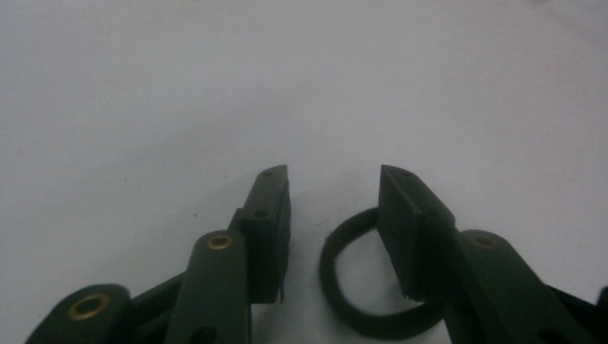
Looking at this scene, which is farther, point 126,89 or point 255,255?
point 126,89

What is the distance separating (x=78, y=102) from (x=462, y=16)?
22.5 centimetres

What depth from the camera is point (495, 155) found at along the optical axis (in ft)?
0.462

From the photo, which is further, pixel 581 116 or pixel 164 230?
pixel 581 116

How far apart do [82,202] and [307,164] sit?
0.083 metres

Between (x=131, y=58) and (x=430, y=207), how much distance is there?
0.498 ft

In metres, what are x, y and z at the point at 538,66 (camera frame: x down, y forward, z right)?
(-0.062, 0.181, 0.139)

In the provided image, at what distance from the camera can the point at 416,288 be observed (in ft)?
0.231

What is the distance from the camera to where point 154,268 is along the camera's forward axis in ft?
0.328

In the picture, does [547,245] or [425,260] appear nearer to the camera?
[425,260]

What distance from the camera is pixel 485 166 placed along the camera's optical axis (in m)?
0.137

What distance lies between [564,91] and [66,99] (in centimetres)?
25.1

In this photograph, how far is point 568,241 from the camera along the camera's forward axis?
0.398ft

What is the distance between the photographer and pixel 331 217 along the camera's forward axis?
0.116 m

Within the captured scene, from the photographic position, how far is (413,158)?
135 mm

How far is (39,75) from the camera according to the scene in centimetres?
13.8

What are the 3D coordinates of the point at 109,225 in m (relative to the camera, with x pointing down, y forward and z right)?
(0.019, 0.106, -0.066)

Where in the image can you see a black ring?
(357,287)
